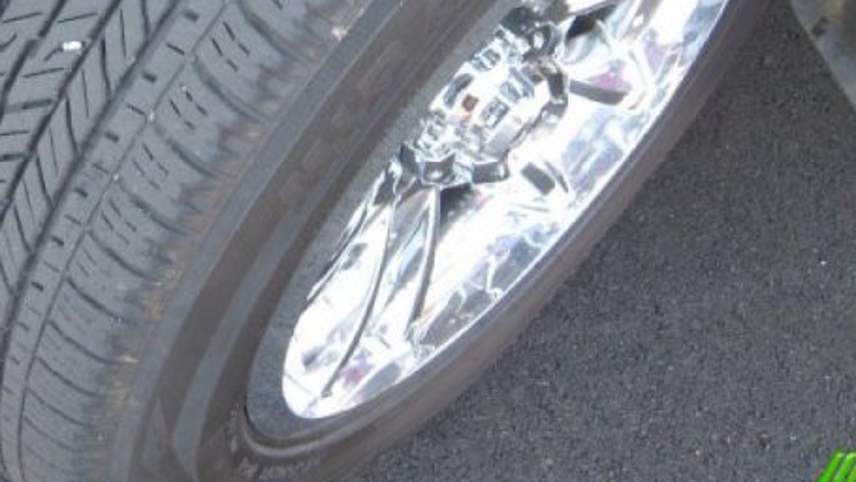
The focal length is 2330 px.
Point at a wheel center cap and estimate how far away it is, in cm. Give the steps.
Pixel: (491, 106)
Opposite edges: (426, 183), (554, 29)
Apparent size = √((554 − 426)² + (183 − 29)²) = 200 px
True size ≈ 13.7 cm
Distance = focal length × true size / apparent size = 2330 × 13.7 / 200 = 159.6 cm
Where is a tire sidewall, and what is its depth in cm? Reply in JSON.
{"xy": [429, 10], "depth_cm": 131.0}
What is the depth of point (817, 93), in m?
1.895
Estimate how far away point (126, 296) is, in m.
1.334
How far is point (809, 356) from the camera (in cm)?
177.3
